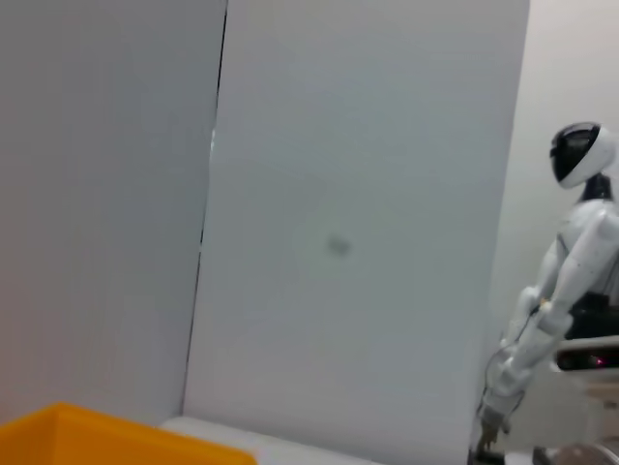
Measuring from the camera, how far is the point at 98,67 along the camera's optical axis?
1.893 ft

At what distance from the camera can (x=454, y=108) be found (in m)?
0.76

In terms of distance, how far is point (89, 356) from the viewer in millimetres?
622

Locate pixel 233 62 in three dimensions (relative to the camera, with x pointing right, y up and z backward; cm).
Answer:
(-9.6, 23.9, -81.9)

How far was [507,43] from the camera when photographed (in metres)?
0.74

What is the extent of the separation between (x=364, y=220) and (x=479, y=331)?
0.21 meters

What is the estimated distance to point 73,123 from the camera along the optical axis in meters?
0.55

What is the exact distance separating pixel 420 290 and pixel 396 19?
1.160ft

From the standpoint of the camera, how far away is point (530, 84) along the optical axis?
2359 millimetres

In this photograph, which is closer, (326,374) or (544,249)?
(326,374)

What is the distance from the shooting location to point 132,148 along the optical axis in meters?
0.65

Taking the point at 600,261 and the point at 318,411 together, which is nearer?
the point at 318,411

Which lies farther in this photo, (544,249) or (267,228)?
(544,249)

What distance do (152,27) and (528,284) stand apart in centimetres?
212.4

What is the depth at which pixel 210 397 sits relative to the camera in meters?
0.84

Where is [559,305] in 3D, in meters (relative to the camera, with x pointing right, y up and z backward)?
(0.746, -0.204, -1.731)

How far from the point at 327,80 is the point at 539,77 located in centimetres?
184.6

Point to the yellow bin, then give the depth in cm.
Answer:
(87,435), 48.4 cm
